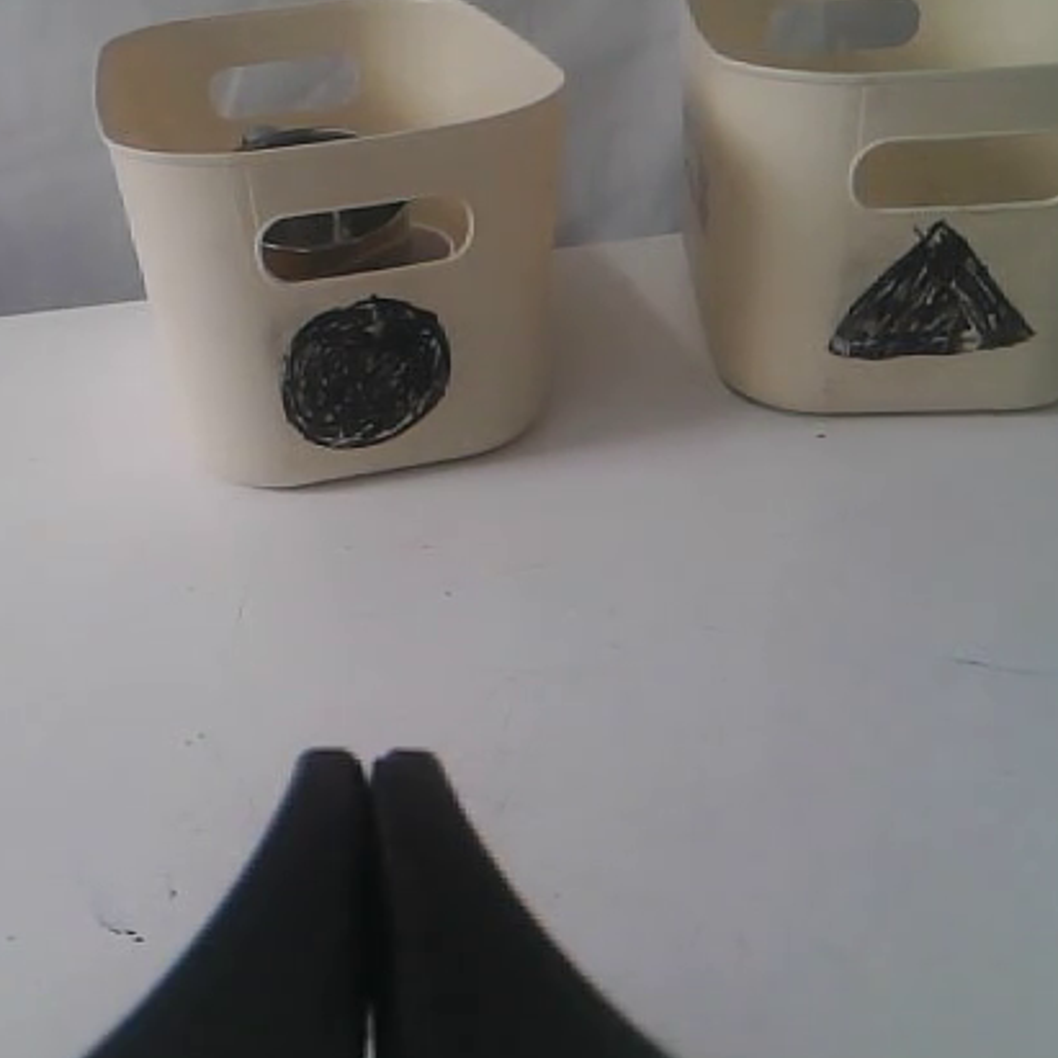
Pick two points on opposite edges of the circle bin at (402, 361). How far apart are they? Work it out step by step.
True size ≈ 15.8 cm
Opposite edges: (142, 267), (555, 208)
Size in the image = √((555 - 142)² + (267 - 208)²) = 417 px
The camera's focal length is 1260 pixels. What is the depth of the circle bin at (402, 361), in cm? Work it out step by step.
Distance = focal length × true size / size in the image = 1260 × 15.8 / 417 = 47.7 cm
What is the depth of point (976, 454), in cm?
50.1
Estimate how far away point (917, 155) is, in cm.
51.4
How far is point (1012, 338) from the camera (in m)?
0.487
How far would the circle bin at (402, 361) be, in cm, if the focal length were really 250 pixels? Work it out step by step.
Distance = focal length × true size / size in the image = 250 × 15.8 / 417 = 9.5 cm
